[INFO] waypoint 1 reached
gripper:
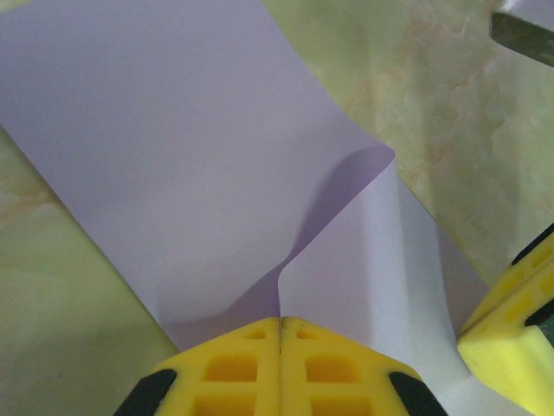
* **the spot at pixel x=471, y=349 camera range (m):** 0.11
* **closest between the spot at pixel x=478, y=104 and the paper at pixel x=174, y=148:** paper at pixel x=174, y=148
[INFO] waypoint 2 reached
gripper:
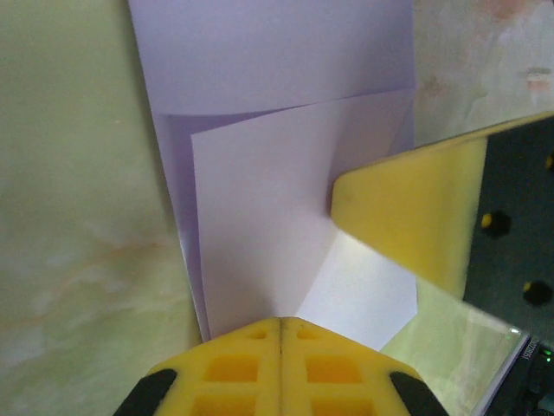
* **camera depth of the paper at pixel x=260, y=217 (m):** 0.09
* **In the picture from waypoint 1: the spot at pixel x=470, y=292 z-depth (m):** 0.13
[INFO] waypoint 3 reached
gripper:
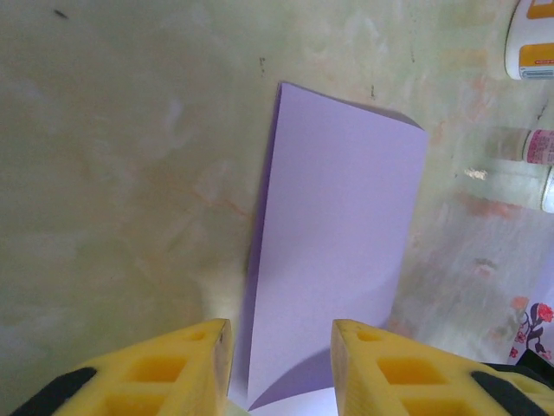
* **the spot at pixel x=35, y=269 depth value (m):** 0.07
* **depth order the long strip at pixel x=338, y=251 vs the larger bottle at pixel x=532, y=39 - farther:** larger bottle
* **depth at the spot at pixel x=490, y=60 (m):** 0.19
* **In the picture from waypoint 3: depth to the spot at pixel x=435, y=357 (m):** 0.07
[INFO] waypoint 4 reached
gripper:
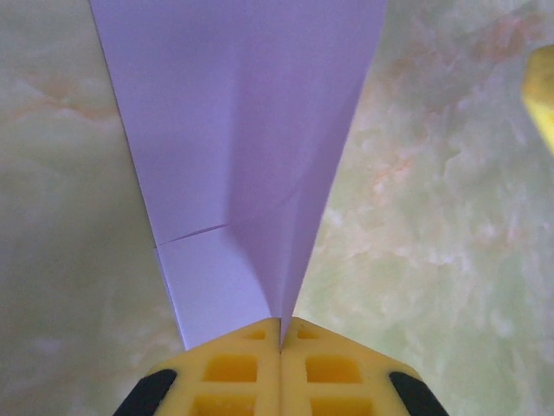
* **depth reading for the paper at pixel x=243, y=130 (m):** 0.12
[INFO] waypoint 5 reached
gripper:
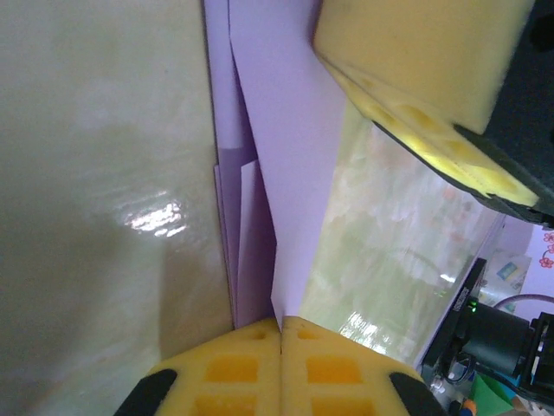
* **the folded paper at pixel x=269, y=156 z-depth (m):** 0.08
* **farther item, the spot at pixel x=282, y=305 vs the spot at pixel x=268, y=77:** spot at pixel x=282, y=305
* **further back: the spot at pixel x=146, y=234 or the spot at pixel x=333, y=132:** spot at pixel x=333, y=132
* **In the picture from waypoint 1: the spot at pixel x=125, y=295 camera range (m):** 0.09
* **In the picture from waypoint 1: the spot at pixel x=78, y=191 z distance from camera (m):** 0.09
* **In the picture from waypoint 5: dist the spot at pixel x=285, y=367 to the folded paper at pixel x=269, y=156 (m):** 0.04
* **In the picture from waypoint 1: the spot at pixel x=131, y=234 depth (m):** 0.09
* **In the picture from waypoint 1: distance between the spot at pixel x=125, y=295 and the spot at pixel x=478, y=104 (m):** 0.18
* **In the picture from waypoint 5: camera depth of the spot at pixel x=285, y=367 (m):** 0.07
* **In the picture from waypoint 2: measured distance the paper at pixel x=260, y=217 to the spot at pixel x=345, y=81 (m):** 0.05
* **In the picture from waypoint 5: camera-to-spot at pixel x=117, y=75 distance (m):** 0.05
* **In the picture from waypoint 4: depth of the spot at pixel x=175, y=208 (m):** 0.11
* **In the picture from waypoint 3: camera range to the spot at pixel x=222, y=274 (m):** 0.10
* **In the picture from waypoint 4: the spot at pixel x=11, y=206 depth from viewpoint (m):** 0.09
